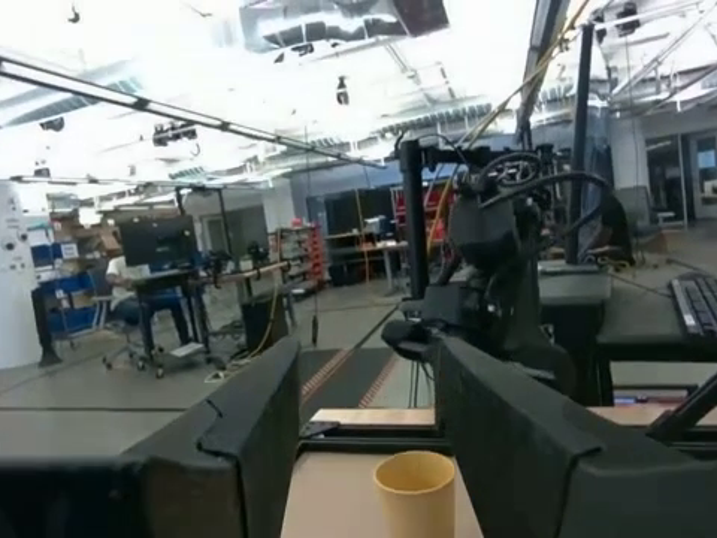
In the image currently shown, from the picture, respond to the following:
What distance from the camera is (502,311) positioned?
1.497 ft

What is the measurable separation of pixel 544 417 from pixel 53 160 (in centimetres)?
617.5

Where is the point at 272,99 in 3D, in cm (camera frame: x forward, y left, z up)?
(509.9, 91.6, 180.0)

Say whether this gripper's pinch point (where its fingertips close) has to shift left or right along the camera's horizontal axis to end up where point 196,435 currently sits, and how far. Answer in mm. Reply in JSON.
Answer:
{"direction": "left", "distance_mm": 24}

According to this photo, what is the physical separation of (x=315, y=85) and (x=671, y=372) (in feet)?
15.57

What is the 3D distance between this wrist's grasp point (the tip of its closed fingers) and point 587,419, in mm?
50

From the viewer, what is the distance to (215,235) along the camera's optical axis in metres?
5.15

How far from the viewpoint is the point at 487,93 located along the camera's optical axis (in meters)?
5.29

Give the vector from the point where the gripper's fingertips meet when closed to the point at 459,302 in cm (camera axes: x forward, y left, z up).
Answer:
(34.6, -9.0, -1.1)

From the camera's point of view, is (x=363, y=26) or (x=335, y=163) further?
(x=335, y=163)

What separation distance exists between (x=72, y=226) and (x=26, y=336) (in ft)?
4.19

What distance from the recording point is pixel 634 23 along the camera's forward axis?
477.2 cm

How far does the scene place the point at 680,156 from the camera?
506.8 cm

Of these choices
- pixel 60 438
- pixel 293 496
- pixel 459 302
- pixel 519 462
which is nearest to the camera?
pixel 519 462

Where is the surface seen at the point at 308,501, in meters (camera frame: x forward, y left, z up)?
(0.655, 0.069, -0.319)

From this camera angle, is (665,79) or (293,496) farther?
(665,79)

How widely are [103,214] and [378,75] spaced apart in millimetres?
3401

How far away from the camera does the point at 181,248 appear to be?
452.8 cm

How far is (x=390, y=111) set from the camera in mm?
5266

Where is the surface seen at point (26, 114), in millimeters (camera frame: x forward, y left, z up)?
(4460, 3221, 1501)

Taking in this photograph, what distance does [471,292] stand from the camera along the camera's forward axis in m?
0.46

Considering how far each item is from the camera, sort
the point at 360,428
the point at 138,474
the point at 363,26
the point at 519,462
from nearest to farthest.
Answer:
the point at 138,474, the point at 519,462, the point at 360,428, the point at 363,26

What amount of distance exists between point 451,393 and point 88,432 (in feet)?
12.39

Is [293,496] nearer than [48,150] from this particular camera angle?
Yes

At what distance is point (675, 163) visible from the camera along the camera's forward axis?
5.08 metres

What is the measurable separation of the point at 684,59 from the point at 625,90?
575 mm

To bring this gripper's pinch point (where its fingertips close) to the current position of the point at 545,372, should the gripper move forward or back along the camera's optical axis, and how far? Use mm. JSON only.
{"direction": "forward", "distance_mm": 321}
